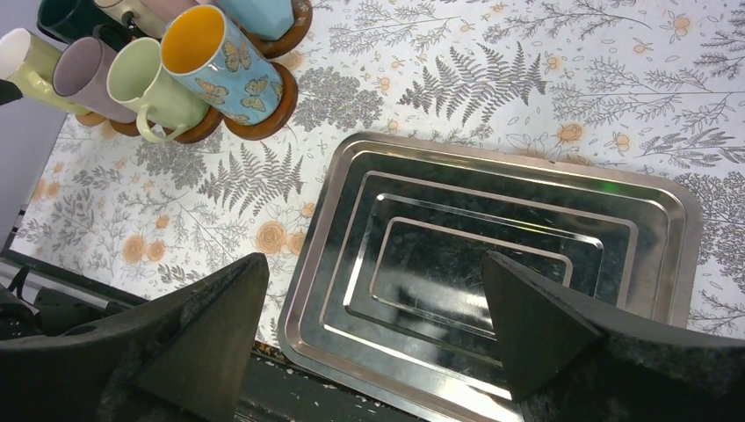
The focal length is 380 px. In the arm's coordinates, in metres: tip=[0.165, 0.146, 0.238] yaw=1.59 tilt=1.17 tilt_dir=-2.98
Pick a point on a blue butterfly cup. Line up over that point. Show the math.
Blue butterfly cup: at (213, 61)
Spot straight below the gripper: (455, 297)
Error right in the picture ≈ -0.206 m
Error up in the picture ≈ 0.224 m
Picture right, in the arm's axes = (cos(yaw), sin(yaw)) = (cos(1.59), sin(1.59)) = (-0.019, 1.000)
Picture up, in the arm's axes = (-sin(yaw), cos(yaw)) = (-1.000, -0.019)
Move = error right · picture right + error up · picture up = -0.206 · (-0.019, 1.000) + 0.224 · (-1.000, -0.019) = (-0.220, -0.210) m
Goal = tip + move = (0.165, 0.146) + (-0.220, -0.210) = (-0.055, -0.064) m
Distance to move = √((-0.220)² + (-0.210)²) = 0.304 m
Lined up to begin with (within 0.02 m)? 0.304 ≥ 0.02, so no
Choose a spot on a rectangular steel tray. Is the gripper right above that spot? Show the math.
Rectangular steel tray: at (425, 202)
Spot straight below the gripper: (455, 297)
Error right in the picture ≈ -0.026 m
Error up in the picture ≈ 0.098 m
Picture right, in the arm's axes = (cos(yaw), sin(yaw)) = (cos(1.59), sin(1.59)) = (-0.019, 1.000)
Picture up, in the arm's axes = (-sin(yaw), cos(yaw)) = (-1.000, -0.019)
Move = error right · picture right + error up · picture up = -0.026 · (-0.019, 1.000) + 0.098 · (-1.000, -0.019) = (-0.098, -0.028) m
Goal = tip + move = (0.165, 0.146) + (-0.098, -0.028) = (0.067, 0.118) m
Distance to move = √((-0.098)² + (-0.028)²) = 0.102 m
Lined up (within 0.02 m)? 0.102 ≥ 0.02, so no
